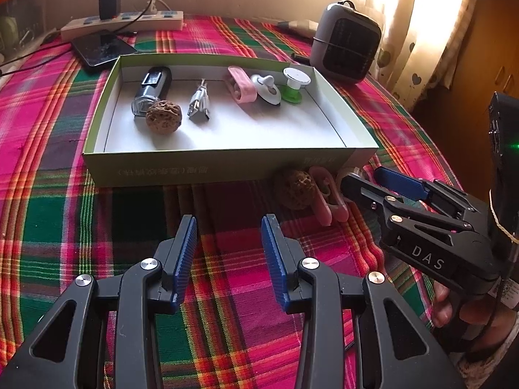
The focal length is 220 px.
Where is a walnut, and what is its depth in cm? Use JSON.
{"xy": [165, 116], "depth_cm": 16.9}
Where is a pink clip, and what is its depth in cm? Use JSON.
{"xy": [239, 84], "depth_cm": 21.9}
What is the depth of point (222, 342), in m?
0.097
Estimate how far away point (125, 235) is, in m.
0.128
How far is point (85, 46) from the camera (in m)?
0.267
